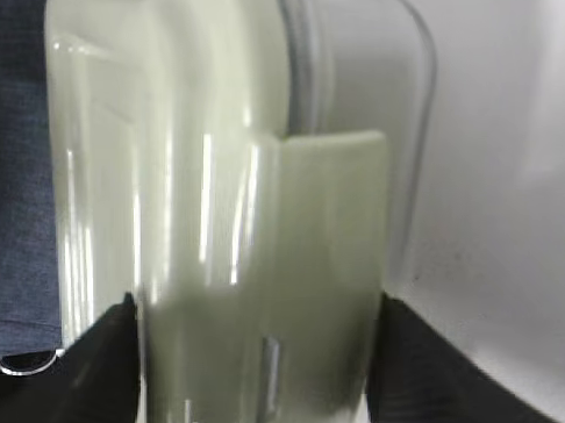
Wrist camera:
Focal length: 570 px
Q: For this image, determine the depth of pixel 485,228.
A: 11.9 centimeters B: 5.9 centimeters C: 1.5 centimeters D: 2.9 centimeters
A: A: 11.9 centimeters
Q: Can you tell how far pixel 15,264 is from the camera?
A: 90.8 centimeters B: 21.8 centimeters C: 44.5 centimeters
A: B: 21.8 centimeters
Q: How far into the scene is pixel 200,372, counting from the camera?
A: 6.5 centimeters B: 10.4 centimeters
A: B: 10.4 centimeters
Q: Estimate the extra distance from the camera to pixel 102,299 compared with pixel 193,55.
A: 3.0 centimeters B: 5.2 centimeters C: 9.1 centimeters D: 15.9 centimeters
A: B: 5.2 centimeters
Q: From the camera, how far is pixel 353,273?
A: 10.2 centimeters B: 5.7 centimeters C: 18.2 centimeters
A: A: 10.2 centimeters
